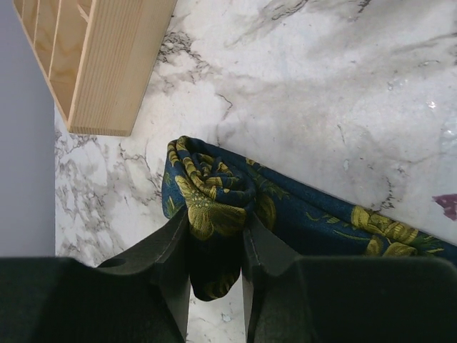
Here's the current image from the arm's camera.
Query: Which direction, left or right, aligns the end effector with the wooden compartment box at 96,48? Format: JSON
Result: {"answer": "left"}
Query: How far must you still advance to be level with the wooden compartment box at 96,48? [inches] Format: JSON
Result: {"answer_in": 4.5}
